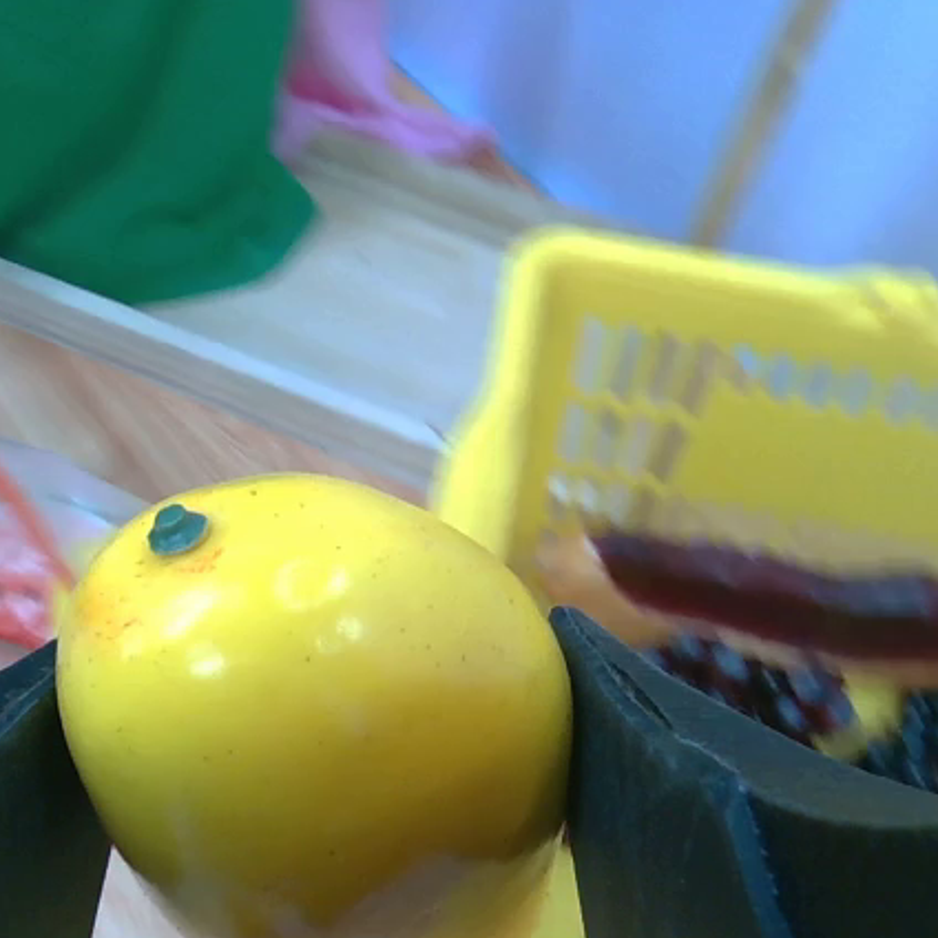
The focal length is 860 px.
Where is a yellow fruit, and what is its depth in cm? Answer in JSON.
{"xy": [317, 691], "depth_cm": 9.2}
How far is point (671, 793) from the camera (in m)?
0.09
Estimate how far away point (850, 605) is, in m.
0.43
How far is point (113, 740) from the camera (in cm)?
9.5
